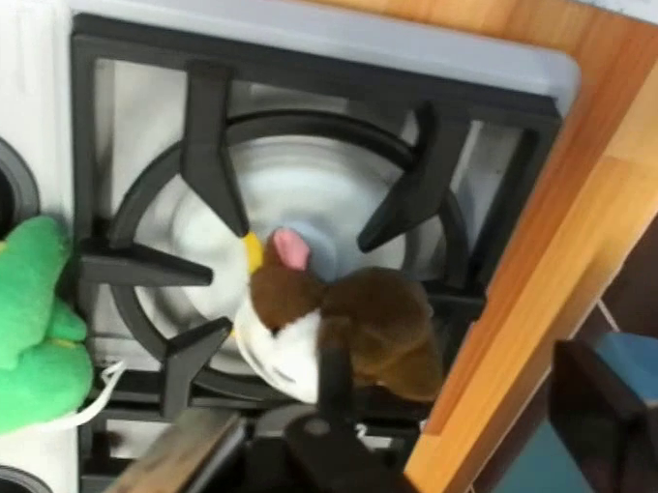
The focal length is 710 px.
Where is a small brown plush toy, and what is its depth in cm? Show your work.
Position in the image: (364, 312)
Opposite edges: (248, 296), (441, 371)
Span in pixels = sqrt((441 - 248)^2 + (371 - 296)^2) = 207 px
True span: about 6.1 cm
Depth = focal length * true span / span in pixels = 710 * 6.1 / 207 = 20.9 cm
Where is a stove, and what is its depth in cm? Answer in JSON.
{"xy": [179, 112], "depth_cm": 20.1}
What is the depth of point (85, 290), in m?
0.227
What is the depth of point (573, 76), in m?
0.212
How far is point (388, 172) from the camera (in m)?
0.212
